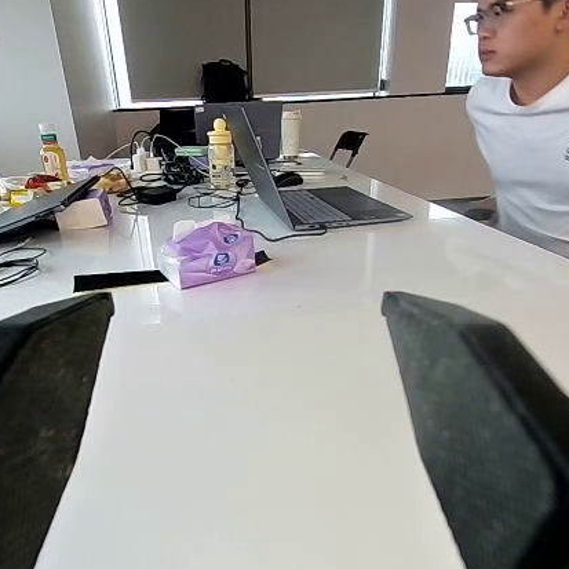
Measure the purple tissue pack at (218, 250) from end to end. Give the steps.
Real size: about 13.5 cm
Opposite edges: (160, 265), (253, 242)
Size in the image = sqrt((253 - 160)^2 + (265 - 242)^2) = 96 px
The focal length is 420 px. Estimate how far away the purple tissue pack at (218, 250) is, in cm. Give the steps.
Depth = focal length * real size / size in the image = 420 * 13.5 / 96 = 59.1 cm
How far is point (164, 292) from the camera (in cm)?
56.2
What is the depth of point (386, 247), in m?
0.69
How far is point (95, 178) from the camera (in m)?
1.00
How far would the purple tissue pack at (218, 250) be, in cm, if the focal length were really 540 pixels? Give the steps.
Depth = focal length * real size / size in the image = 540 * 13.5 / 96 = 75.9 cm
